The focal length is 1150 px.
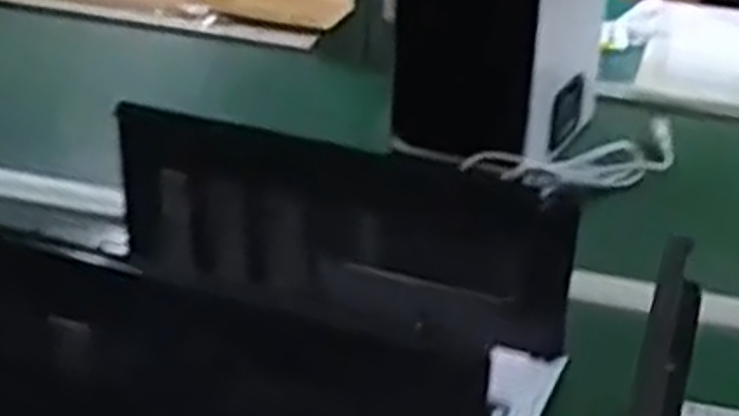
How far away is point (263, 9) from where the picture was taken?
5.034ft

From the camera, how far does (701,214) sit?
1.215 metres

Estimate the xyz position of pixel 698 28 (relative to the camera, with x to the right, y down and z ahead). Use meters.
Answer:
(0.414, -0.227, 1.405)

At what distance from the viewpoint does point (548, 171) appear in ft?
3.390

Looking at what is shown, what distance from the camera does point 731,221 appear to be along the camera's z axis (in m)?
1.235

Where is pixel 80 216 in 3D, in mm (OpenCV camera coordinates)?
(-232, 7, 1003)

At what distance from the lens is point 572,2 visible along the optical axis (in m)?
1.037

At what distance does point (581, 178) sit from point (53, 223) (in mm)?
451

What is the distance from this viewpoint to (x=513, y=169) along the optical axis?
1024mm

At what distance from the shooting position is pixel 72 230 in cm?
99.0

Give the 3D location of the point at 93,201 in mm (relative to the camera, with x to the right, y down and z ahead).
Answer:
(-222, -6, 1000)

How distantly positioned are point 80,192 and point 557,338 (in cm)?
43.7

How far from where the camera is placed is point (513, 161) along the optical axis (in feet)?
3.365

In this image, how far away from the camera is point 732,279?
4.210ft
